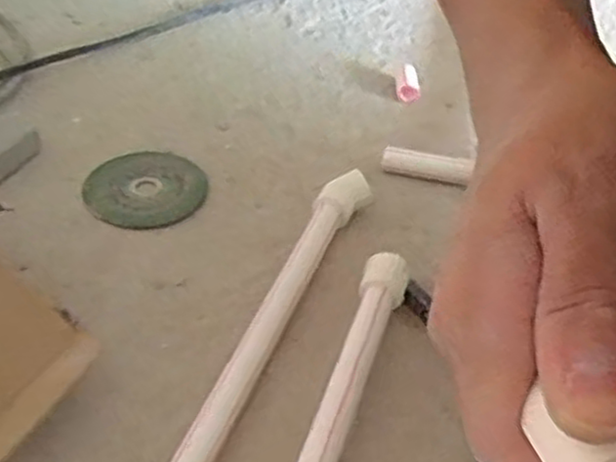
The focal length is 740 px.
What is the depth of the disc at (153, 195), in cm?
57.5
